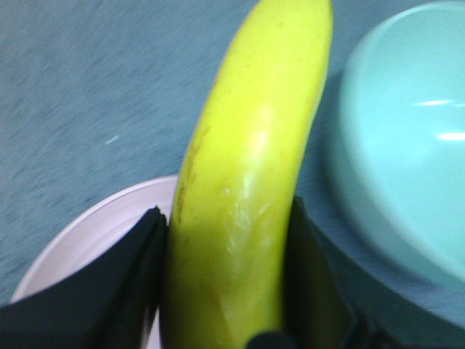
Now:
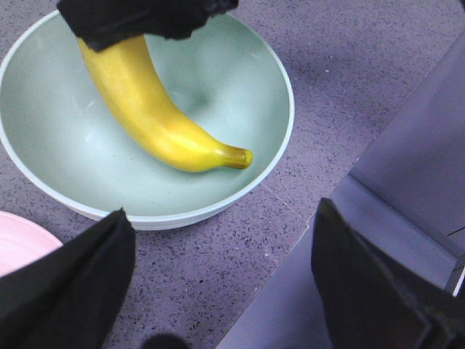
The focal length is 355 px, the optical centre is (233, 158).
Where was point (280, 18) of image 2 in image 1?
out of view
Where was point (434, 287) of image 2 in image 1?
on the gripper
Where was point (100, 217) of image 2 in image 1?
[450, 275]
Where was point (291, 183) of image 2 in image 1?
out of view
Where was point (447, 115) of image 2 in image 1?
out of view
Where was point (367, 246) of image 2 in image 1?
on the gripper
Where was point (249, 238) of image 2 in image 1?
out of view
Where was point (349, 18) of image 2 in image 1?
out of view
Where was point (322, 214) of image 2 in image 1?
on the gripper
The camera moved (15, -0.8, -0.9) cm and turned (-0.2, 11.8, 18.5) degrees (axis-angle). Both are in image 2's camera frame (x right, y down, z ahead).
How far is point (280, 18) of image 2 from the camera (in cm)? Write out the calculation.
Match in image 1: out of view, so can't triangulate
Estimated depth ≈ 45.5 cm
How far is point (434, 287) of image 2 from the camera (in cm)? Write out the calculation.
Match in image 1: it moves with the camera, so can't triangulate
Estimated depth ≈ 7.5 cm
